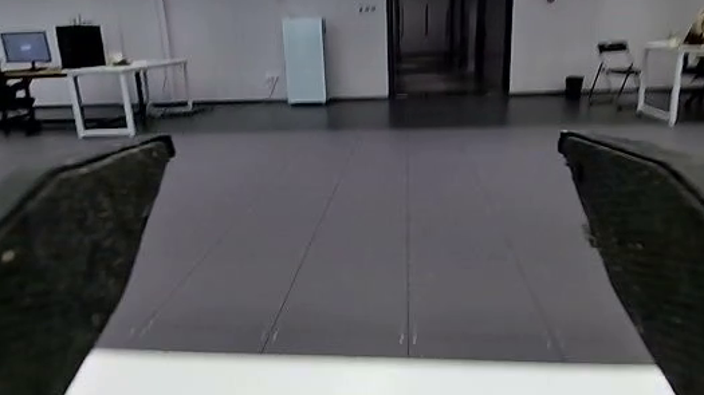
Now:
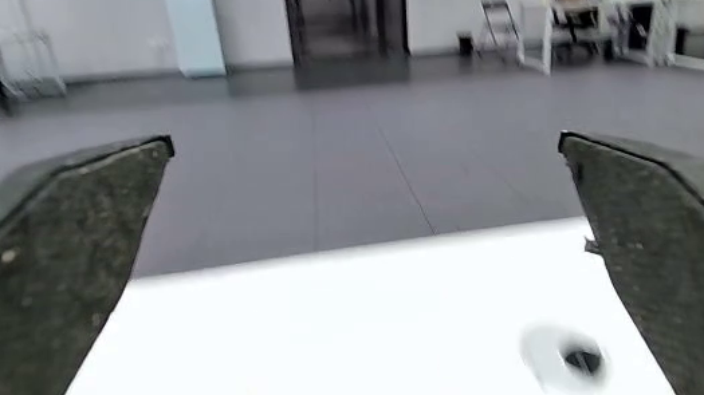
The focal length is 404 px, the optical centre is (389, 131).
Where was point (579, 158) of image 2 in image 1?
on the gripper
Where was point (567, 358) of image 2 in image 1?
out of view
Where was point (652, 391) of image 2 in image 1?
out of view
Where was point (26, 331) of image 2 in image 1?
on the gripper
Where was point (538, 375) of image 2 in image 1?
out of view
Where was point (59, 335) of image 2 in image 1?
on the gripper
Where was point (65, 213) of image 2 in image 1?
on the gripper
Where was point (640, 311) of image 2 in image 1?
on the gripper
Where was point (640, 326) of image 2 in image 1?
on the gripper
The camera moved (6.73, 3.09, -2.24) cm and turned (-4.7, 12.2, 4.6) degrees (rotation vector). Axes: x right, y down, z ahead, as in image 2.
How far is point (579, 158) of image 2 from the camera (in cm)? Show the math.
Same point in image 1: it moves with the camera, so can't triangulate
Estimated depth ≈ 8.9 cm
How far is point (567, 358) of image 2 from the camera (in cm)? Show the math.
Same point in image 1: out of view, so can't triangulate
Estimated depth ≈ 31.8 cm
